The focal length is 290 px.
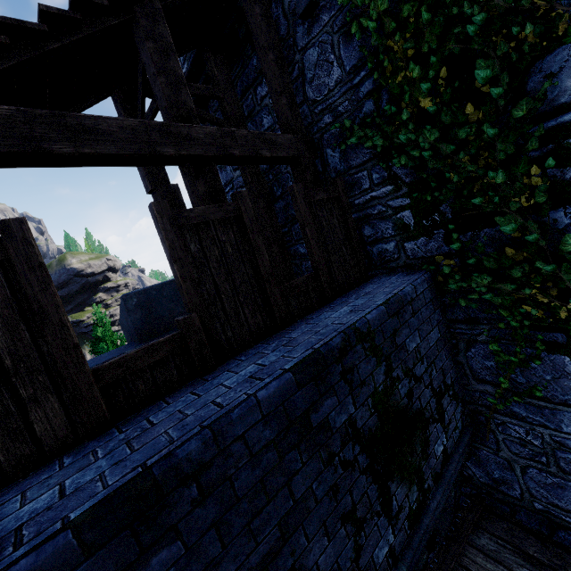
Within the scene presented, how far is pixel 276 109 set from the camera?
15.8ft

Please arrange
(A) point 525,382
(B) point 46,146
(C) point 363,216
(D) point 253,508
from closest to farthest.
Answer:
(D) point 253,508, (B) point 46,146, (A) point 525,382, (C) point 363,216

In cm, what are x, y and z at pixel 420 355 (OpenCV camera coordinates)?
(174, 90, 367)

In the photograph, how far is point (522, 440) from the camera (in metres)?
4.00

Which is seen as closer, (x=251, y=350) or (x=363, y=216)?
(x=251, y=350)

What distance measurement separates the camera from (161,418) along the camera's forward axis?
2.16 meters

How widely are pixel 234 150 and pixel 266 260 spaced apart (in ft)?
5.27

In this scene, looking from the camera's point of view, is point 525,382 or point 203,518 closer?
point 203,518

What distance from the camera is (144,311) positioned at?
5578 mm

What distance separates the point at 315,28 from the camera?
4.40 m

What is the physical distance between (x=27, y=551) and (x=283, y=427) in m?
1.47

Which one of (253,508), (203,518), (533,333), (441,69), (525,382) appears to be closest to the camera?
(203,518)

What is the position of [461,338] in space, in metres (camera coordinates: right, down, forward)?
(2.59, 0.78, 4.20)

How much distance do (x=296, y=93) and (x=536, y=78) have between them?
11.5 feet

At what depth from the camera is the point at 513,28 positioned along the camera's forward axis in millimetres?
2711

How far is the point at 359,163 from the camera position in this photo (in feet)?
15.0

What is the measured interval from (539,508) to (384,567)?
304cm

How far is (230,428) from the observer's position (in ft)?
6.30

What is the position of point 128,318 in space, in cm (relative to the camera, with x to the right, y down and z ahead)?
(-303, 63, 550)

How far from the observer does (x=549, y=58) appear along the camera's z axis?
269 centimetres

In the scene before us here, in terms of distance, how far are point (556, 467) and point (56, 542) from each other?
5393mm

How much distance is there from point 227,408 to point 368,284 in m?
3.14
